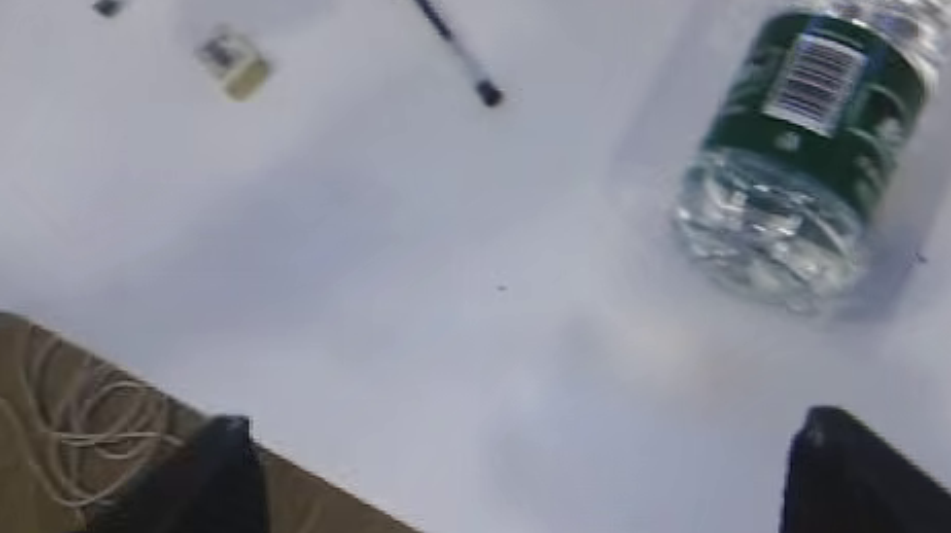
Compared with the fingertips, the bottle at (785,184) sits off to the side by 8.6 centimetres to the right.
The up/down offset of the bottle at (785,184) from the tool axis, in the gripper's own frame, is 4.4 centimetres down.
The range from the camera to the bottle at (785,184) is 31.2 centimetres.
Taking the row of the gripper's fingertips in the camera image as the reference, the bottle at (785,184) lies above it.
